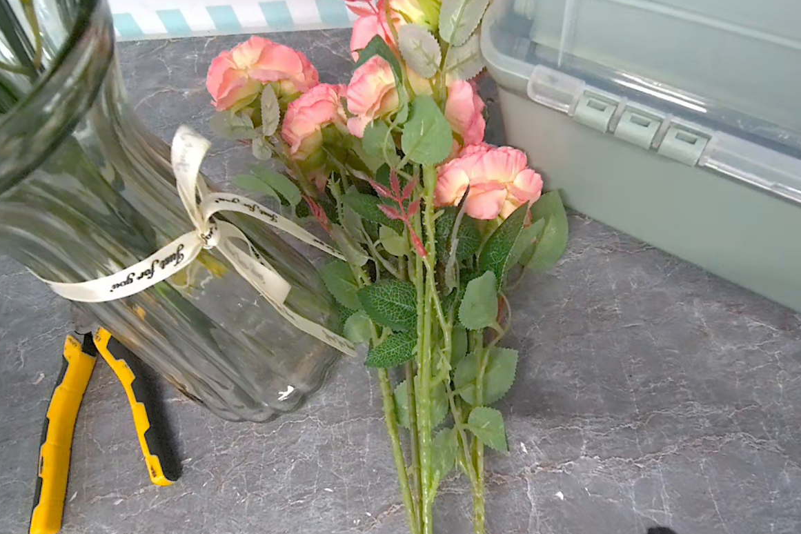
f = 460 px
Q1. Could you tell me the width of the pink bloom located at x=488, y=172? Measure in centimeters. Round it.
A1. 4 cm

Q2. Where along the depth axis is the pink bloom located at x=488, y=172, counting from the camera?
a. 27 cm b. 17 cm
A2. a

Q3. Range to the yellow-handled pliers?
a. 33 cm b. 22 cm
A3. a

